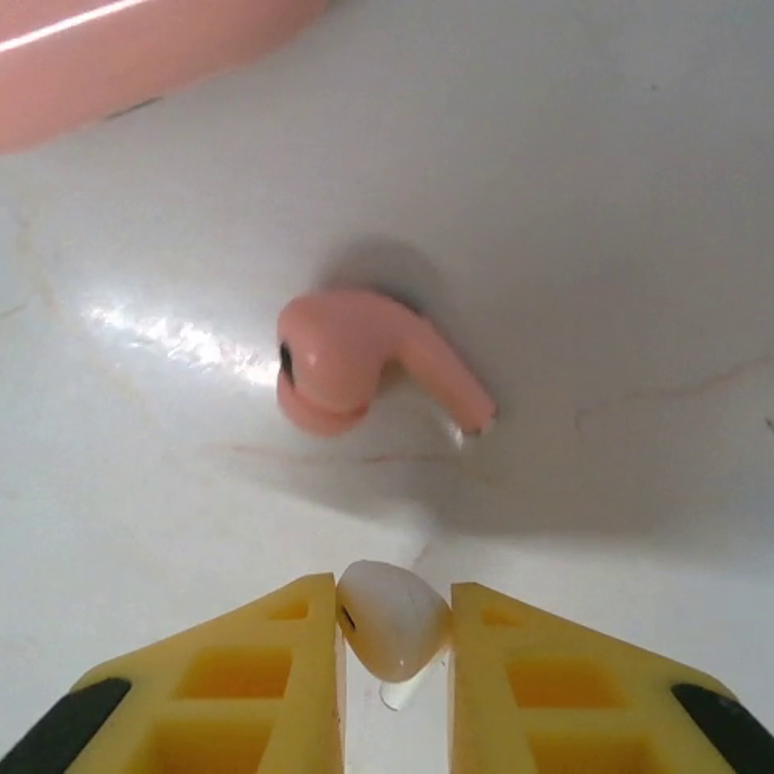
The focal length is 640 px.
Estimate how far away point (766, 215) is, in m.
0.077
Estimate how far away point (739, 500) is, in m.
0.096
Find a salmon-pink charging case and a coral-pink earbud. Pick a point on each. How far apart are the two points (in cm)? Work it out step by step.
Salmon-pink charging case: pixel (87, 57), depth ≈ 6.1 cm
Coral-pink earbud: pixel (358, 358), depth ≈ 8.0 cm
Difference in the image plane ≈ 3.8 cm
Depth difference = 8.0 − 6.1 = 1.9 cm
Distance = √(difference in the image plane² + depth difference²) = √(3.8² + 1.9²) = 4.2 cm
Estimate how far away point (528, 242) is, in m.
0.082
